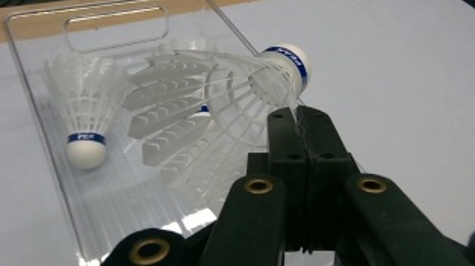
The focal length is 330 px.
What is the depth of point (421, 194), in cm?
29.9
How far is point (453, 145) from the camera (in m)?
0.349
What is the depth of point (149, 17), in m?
0.396
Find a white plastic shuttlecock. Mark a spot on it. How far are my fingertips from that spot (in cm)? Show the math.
Where the fingertips would meet: pixel (301, 154), depth ≈ 11.2 cm
White plastic shuttlecock: pixel (86, 79), depth ≈ 24.0 cm
Ahead = object depth − fingertip depth = 24.0 − 11.2 = 12.8 cm
Right of the fingertips ≈ -14.6 cm
Down from the fingertips ≈ -5.3 cm
Straight-line distance = √(ahead² + right² + down²) = √(12.8² + (-14.6)² + (-5.3)²) = 20.1 cm
